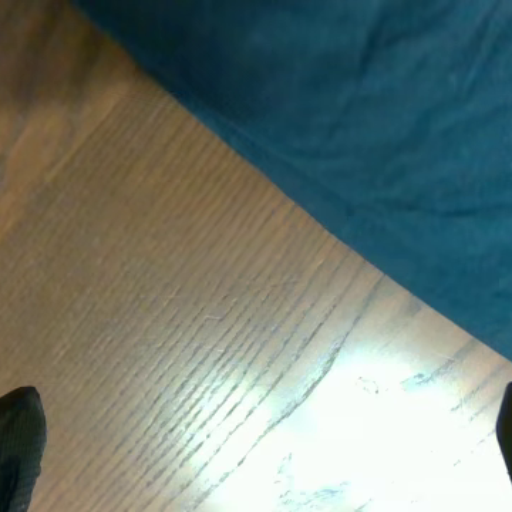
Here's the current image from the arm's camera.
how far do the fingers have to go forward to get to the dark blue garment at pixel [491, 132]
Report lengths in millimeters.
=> 143 millimeters
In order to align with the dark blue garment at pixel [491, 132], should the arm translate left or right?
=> Right
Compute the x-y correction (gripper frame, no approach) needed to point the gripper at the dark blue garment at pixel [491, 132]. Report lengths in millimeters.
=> Right by 101 millimeters / up by 34 millimeters
